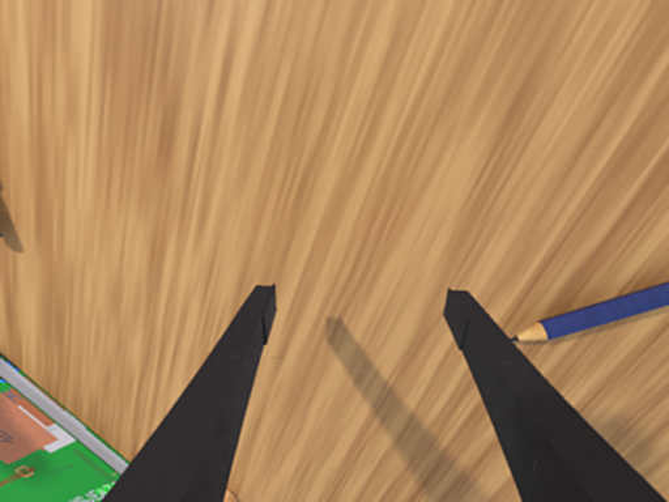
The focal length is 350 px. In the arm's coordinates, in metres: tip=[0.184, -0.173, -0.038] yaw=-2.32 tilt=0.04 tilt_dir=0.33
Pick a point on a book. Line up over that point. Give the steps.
Book: at (48, 447)
Spot straight below the gripper: (359, 264)
Gap right in the image ≈ -0.189 m
Gap up in the image ≈ -0.133 m
Image right, in the arm's axes = (cos(yaw), sin(yaw)) = (cos(-2.32), sin(-2.32)) = (-0.681, -0.732)
Image up, in the arm's axes = (-sin(yaw), cos(yaw)) = (0.732, -0.681)
Move = gap right × image right + gap up × image up = -0.189 × (-0.681, -0.732) + (-0.133) × (0.732, -0.681) = (0.031, 0.229) m
Goal = tip + move = (0.184, -0.173) + (0.031, 0.229) = (0.215, 0.056) m
Distance to move = √(0.031² + 0.229²) = 0.231 m
Already lined up (within 0.02 m)? 0.231 ≥ 0.02, so no
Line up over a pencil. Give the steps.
Pencil: at (597, 314)
Spot straight below the gripper: (359, 264)
Gap right in the image ≈ 0.111 m
Gap up in the image ≈ -0.017 m
Image right, in the arm's axes = (cos(yaw), sin(yaw)) = (cos(-2.32), sin(-2.32)) = (-0.681, -0.732)
Image up, in the arm's axes = (-sin(yaw), cos(yaw)) = (0.732, -0.681)
Move = gap right × image right + gap up × image up = 0.111 × (-0.681, -0.732) + (-0.017) × (0.732, -0.681) = (-0.088, -0.070) m
Goal = tip + move = (0.184, -0.173) + (-0.088, -0.070) = (0.096, -0.243) m
Distance to move = √((-0.088)² + (-0.070)²) = 0.112 m
Already lined up (within 0.02 m)? 0.112 ≥ 0.02, so no
